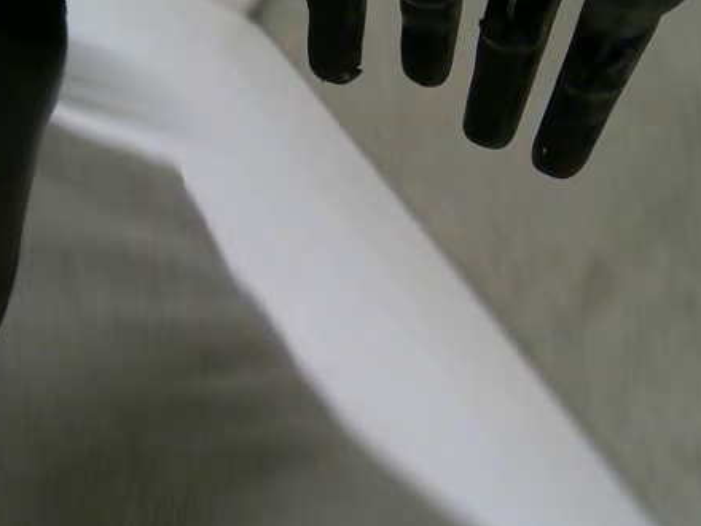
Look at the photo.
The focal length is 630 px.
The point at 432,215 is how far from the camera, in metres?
From where the picture was taken, the point at 432,215 is about 0.737 meters away.
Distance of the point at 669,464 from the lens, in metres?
The point at 669,464 lies at roughly 0.582 meters from the camera.
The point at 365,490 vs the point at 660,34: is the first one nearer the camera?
yep
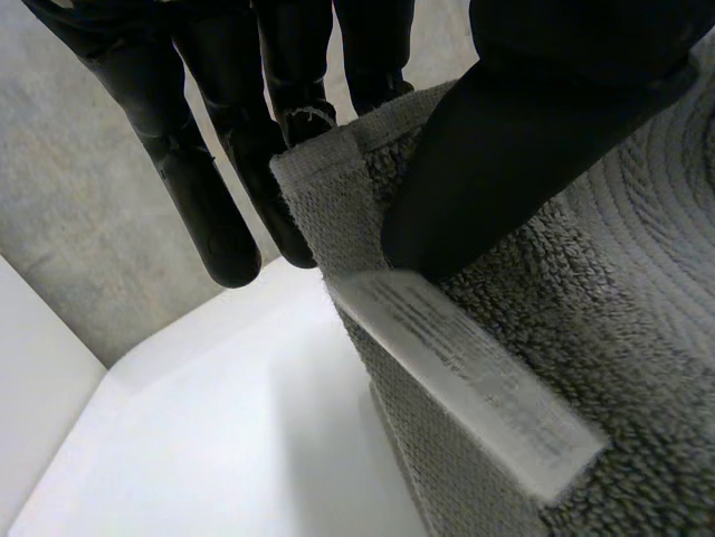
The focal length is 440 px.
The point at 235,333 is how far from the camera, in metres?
From where the picture was taken, the point at 235,333 is about 0.392 meters away.
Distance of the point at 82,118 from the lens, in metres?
The point at 82,118 lies at roughly 0.454 meters from the camera.
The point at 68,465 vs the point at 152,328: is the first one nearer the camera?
yep
